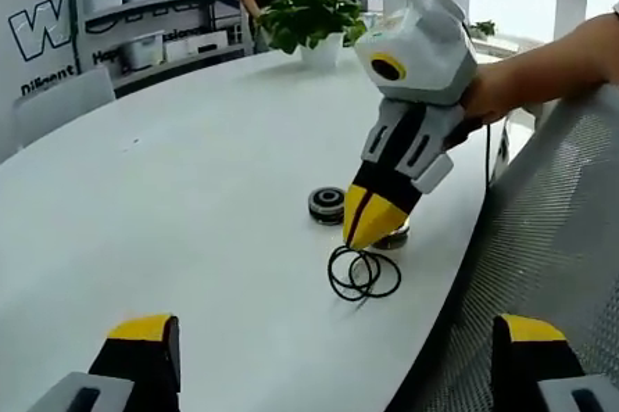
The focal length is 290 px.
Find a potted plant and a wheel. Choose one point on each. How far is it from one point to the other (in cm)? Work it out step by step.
Potted plant: at (312, 15), depth ≈ 78.7 cm
Wheel: at (324, 206), depth ≈ 28.8 cm
Gap across the image ≈ 54.6 cm
Depth gap = 78.7 - 28.8 = 49.9 cm
Straight-line distance = √(gap across the image² + depth gap²) = √(54.6² + 49.9²) = 74.0 cm
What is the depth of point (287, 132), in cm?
48.5
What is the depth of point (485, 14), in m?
4.214
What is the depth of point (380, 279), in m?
0.235
